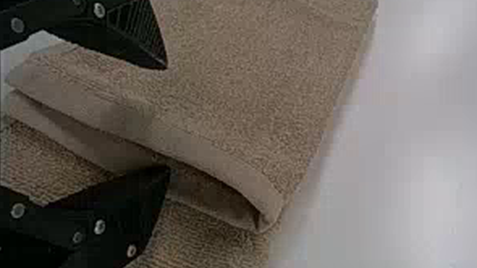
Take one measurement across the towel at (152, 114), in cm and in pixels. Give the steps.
Real size ≈ 16.8 cm
Edges: (28, 60), (302, 180)
Apparent size = √((302 - 28)² + (180 - 60)²) = 299 px
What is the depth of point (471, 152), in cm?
30.9
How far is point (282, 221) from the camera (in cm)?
20.8
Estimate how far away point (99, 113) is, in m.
0.190
